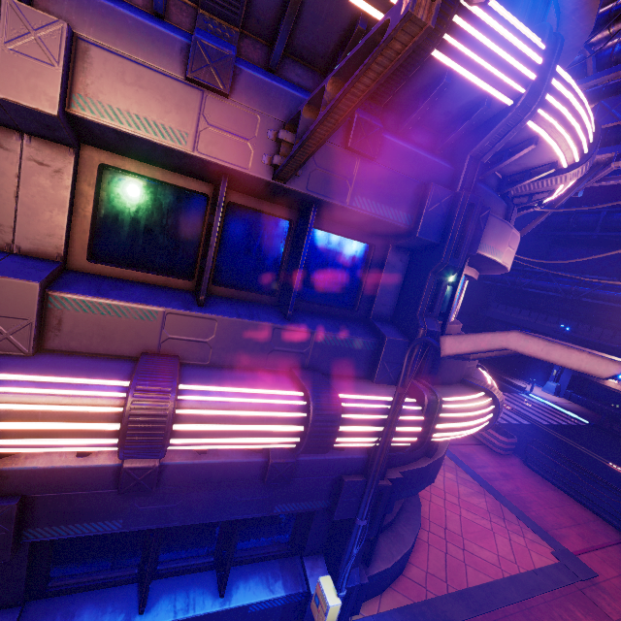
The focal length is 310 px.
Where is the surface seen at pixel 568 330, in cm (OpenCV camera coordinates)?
(2216, 171, 2670)

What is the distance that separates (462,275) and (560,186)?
9.00 ft

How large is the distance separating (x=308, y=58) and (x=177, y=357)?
3.76 m

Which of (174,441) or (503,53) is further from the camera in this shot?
(503,53)

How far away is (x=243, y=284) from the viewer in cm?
452

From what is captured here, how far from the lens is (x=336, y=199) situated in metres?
3.97

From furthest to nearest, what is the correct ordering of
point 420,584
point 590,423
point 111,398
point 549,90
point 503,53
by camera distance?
point 590,423, point 420,584, point 549,90, point 503,53, point 111,398

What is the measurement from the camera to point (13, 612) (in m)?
4.10

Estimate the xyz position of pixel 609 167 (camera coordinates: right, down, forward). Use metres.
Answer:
(7.97, -3.81, 8.27)

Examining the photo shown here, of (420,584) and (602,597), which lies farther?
(602,597)

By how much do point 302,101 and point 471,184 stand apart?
8.68 feet

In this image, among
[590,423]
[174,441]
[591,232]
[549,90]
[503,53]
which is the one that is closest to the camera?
[174,441]

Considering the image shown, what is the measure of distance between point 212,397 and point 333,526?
14.3 feet

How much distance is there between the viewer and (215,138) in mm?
3330

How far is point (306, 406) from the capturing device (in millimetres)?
3623

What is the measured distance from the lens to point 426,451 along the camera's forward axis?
20.8 ft

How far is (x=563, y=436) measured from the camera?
18.6 metres

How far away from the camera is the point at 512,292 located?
1296 inches

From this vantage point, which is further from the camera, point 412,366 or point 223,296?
point 223,296

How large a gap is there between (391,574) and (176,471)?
18.0ft

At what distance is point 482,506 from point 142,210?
1236 cm

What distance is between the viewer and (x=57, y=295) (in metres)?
3.15

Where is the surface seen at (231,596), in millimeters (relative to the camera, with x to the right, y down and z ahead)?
(-1294, 4677, 5082)
